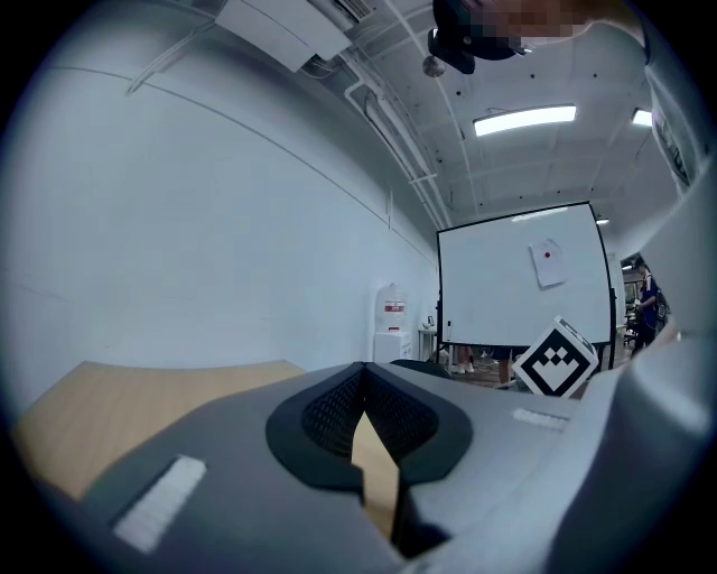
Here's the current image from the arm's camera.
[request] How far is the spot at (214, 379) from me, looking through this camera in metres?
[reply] Roughly 0.48 meters
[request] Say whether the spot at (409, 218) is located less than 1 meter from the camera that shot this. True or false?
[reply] False
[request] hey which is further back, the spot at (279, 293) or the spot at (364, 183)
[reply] The spot at (364, 183)
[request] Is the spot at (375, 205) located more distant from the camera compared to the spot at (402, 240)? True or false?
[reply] False
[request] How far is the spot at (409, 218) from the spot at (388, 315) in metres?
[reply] Roughly 1.67 meters
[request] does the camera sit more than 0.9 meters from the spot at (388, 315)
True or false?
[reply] True
